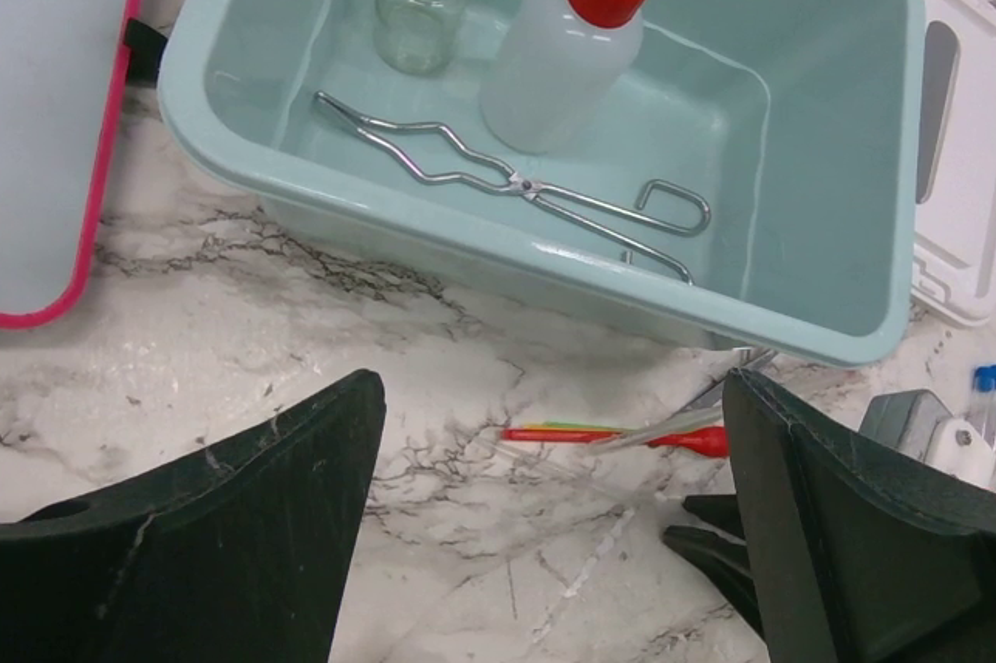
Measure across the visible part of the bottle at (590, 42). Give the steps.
Physical span ≈ 5.5 cm
Edge pixels: (520, 10), (631, 61)
Span in the image = sqrt((631 - 520)^2 + (61 - 10)^2) = 122 px
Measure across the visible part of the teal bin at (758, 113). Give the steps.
Physical span ≈ 29.6 cm
Edge pixels: (162, 107), (915, 147)
Span in the image = sqrt((915 - 162)^2 + (147 - 107)^2) = 754 px
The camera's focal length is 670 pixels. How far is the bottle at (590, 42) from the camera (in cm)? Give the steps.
Depth = focal length * physical span / span in the image = 670 * 5.5 / 122 = 30.2 cm
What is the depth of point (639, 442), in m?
0.374
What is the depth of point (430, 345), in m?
0.352
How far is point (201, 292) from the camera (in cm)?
31.7
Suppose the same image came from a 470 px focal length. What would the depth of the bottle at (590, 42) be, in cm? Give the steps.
Depth = focal length * physical span / span in the image = 470 * 5.5 / 122 = 21.2 cm
